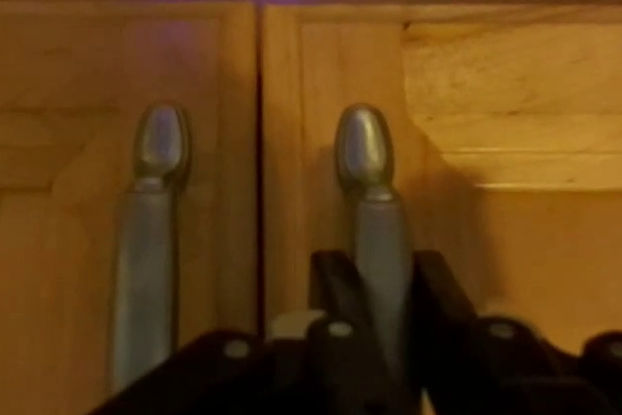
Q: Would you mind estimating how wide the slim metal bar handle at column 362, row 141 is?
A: 13 mm.
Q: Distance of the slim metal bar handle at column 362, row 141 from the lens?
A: 181 mm.
